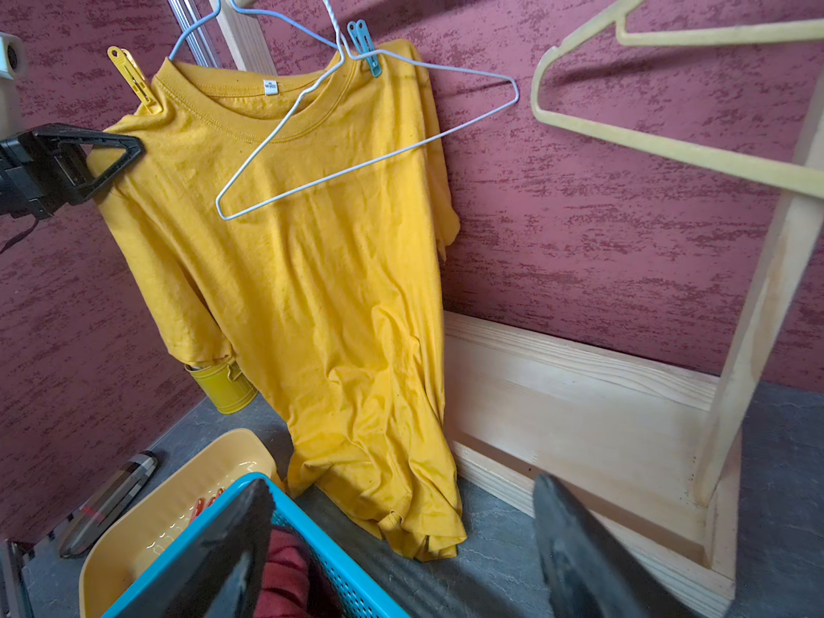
How far does the TCP still need to travel forward to reach the level of the light blue clothespin @ (x=364, y=48)? I need it in millimetres. Just the number.
408
Left of the end effector or right of it, where's the light blue clothespin @ (x=364, y=48)?
left
